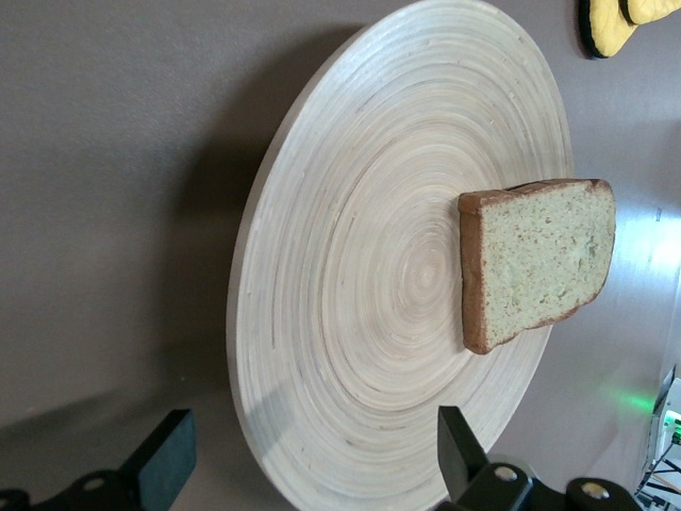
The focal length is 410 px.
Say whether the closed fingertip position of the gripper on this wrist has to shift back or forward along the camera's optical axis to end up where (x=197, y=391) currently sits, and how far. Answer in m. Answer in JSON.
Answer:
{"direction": "forward", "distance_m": 0.025}

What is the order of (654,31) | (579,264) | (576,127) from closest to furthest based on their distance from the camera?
1. (579,264)
2. (576,127)
3. (654,31)

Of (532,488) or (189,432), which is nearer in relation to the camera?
(532,488)

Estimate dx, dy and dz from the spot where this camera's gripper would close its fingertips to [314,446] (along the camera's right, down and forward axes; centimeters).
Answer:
(-0.4, 3.2, 4.3)

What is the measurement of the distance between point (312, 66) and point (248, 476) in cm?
21.3

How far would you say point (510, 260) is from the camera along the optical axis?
28.6cm

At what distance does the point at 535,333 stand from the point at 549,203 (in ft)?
0.371

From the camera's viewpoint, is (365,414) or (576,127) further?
(576,127)

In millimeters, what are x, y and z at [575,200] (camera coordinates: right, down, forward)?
(170, -44, 300)

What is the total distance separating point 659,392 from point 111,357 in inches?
47.54

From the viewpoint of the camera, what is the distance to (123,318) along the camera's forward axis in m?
0.162

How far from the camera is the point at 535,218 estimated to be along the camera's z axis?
28.8 cm

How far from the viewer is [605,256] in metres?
0.330

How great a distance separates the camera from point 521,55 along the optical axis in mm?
247

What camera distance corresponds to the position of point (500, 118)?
0.269 m

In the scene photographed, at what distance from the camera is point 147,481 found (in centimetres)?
11.6

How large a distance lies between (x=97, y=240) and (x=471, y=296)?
232mm

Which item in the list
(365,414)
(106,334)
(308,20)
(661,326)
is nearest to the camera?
(106,334)

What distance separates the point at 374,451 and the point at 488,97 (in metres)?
0.227

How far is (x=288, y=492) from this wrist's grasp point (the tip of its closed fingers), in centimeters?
5.2

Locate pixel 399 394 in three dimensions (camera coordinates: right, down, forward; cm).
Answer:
(3.7, 8.8, 27.0)

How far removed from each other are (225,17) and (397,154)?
10.6cm

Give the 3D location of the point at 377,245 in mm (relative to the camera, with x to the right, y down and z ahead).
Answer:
(19, -8, 235)

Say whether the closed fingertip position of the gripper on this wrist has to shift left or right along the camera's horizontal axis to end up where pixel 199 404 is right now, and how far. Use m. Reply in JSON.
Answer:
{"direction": "left", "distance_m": 0.057}

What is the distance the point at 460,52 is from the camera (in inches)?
8.63

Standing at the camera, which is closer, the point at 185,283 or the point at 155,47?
the point at 155,47

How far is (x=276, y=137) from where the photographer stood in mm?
153
